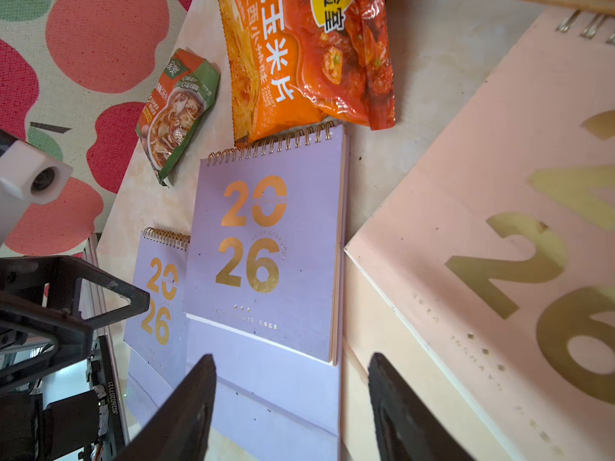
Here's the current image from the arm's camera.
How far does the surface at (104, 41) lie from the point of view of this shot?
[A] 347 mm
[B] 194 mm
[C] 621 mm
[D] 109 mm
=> [A] 347 mm
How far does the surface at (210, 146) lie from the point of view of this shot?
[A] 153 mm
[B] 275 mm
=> [B] 275 mm
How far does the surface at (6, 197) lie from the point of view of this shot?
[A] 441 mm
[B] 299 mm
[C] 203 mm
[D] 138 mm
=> [D] 138 mm
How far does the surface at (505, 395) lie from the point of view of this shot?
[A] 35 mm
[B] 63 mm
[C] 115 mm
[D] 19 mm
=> [C] 115 mm
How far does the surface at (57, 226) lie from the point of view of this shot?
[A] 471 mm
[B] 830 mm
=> [A] 471 mm
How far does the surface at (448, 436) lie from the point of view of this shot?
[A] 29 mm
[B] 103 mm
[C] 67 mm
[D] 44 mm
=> [C] 67 mm
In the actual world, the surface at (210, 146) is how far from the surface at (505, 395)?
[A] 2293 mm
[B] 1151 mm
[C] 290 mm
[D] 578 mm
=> [C] 290 mm
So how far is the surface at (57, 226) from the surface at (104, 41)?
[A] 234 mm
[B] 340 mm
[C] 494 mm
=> [B] 340 mm
